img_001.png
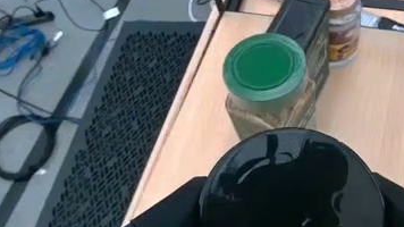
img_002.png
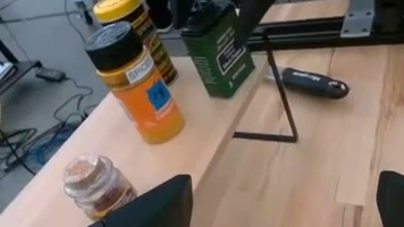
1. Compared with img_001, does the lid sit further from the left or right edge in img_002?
right
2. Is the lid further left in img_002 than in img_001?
yes
